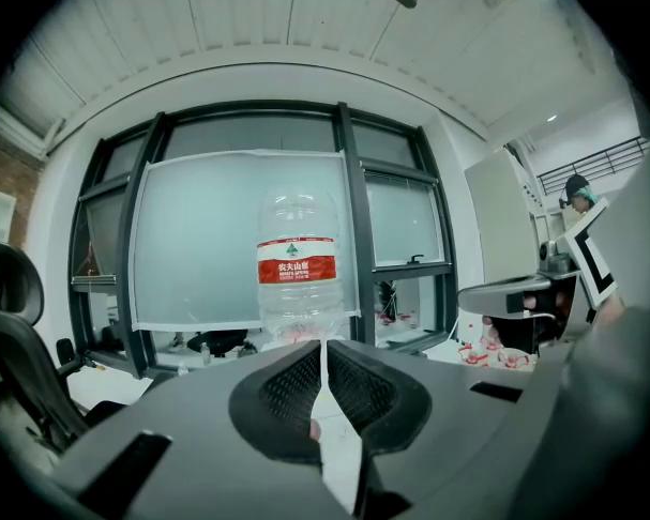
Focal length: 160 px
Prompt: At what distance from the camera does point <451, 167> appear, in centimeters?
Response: 113.3

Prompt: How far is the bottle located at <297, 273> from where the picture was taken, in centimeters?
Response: 34.9

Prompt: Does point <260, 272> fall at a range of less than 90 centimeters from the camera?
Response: yes

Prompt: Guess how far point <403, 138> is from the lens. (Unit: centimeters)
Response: 142.4

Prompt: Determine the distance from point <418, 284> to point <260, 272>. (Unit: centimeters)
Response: 173.3

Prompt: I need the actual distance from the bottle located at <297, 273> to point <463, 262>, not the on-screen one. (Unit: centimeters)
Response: 146.0

